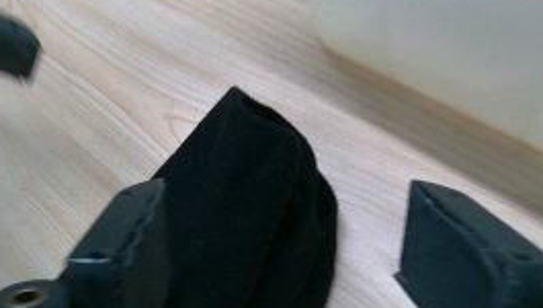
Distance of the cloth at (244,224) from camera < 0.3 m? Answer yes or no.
yes
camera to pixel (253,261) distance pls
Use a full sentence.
The image puts pixel (253,261) at a depth of 0.161 m.
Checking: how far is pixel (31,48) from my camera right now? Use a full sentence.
Looking through the camera, pixel (31,48) is about 0.157 m away.
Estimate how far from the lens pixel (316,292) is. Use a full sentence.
The depth of pixel (316,292) is 0.162 m.
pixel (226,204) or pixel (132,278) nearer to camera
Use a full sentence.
Between pixel (226,204) and pixel (132,278), the one more in the foreground is pixel (132,278).
